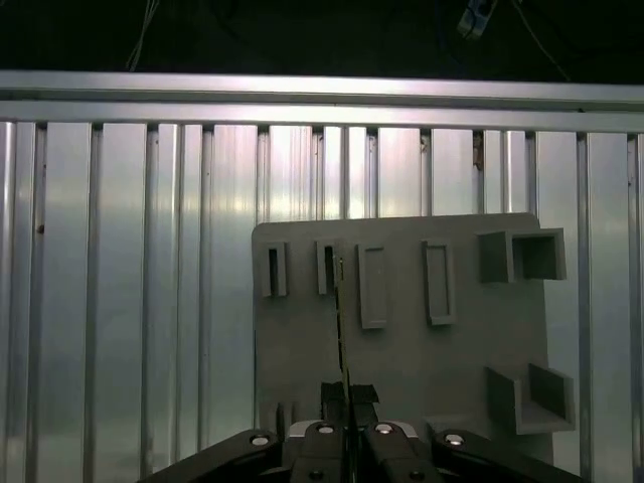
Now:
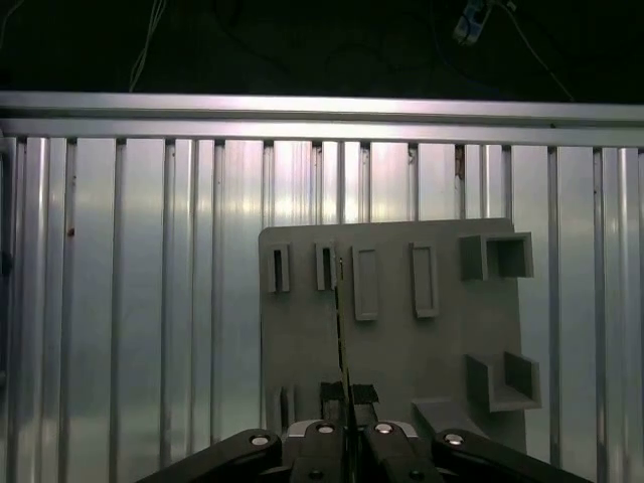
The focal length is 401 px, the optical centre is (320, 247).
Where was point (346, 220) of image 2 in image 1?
[351, 215]
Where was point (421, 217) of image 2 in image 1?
[434, 212]
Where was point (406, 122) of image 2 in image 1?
[417, 105]
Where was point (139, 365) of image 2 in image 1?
[117, 379]
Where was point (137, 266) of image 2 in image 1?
[115, 266]
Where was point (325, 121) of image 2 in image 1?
[327, 104]
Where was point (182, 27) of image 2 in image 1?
[178, 19]
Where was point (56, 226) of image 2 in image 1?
[24, 223]
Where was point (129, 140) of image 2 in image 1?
[106, 125]
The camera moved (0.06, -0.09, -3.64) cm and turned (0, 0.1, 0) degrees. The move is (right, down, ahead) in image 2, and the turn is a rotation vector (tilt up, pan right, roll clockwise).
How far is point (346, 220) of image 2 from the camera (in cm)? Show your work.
Same point in image 1: (351, 215)
Lens distortion: small
With the camera's turn undone = (351, 215) rotated by (0, -0.1, 0) degrees = (350, 215)
Parallax in y = 215 - 220 = -5 px, too small to triangulate
Depth ≈ 32.5 cm
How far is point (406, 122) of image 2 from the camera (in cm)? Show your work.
Same point in image 1: (417, 105)
Lens distortion: small
With the camera's turn undone = (417, 105) rotated by (0, -0.1, 0) degrees = (416, 105)
Parallax in y = 105 - 122 = -17 px
Pixels from centre = 105 - 247 = -142 px
Depth = (focal length × move down - pixels from centre × move ahead) / parallax = (401 × (-0.09) - (-142) × (-3.64)) / (-17) = (-36.09 - 516.88) / (-17) = -552.97 / (-17) = 32.5 cm
